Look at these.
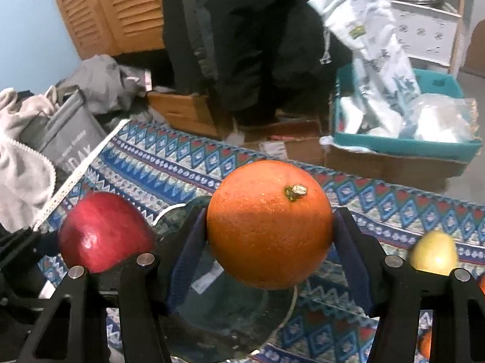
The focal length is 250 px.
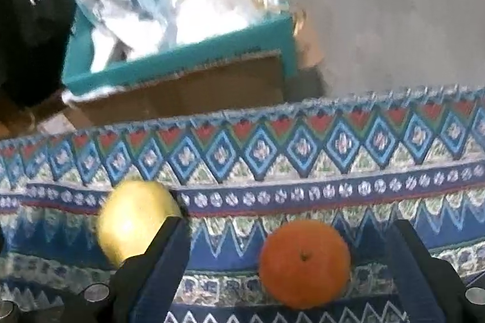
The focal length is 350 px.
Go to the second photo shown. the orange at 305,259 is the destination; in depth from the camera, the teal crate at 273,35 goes closer
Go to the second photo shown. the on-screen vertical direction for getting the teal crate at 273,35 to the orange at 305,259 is down
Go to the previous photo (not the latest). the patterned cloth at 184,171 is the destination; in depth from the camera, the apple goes farther
